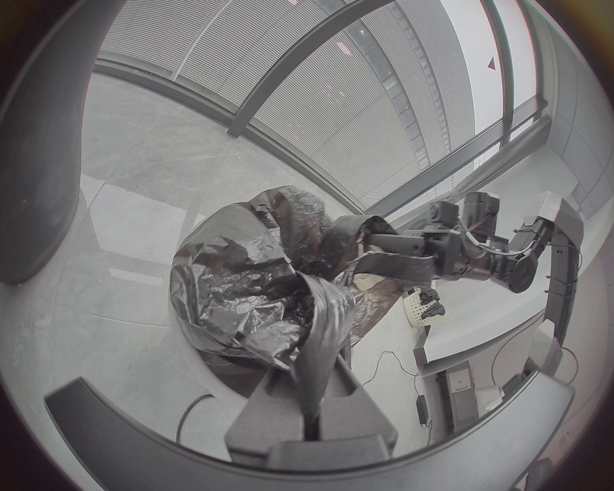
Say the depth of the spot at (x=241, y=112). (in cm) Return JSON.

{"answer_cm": 55.4}

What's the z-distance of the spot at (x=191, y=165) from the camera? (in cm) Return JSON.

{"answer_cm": 39.5}

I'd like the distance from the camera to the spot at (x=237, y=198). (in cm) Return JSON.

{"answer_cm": 48.4}

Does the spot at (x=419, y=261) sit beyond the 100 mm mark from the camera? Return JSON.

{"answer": true}

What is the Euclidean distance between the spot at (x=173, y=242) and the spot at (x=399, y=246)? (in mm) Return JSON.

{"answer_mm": 405}

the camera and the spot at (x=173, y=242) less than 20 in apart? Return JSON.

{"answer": true}

